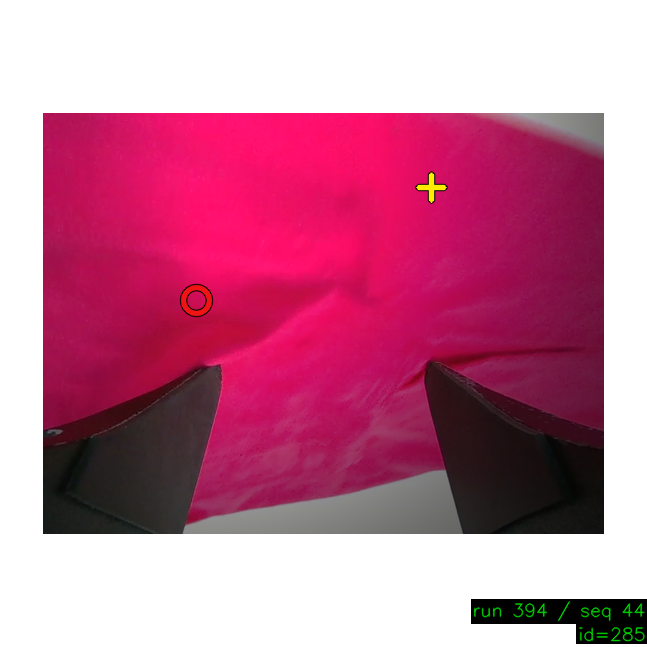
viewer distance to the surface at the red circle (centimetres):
13.6
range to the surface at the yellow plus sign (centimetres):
14.6
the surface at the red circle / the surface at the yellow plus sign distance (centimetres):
10.9
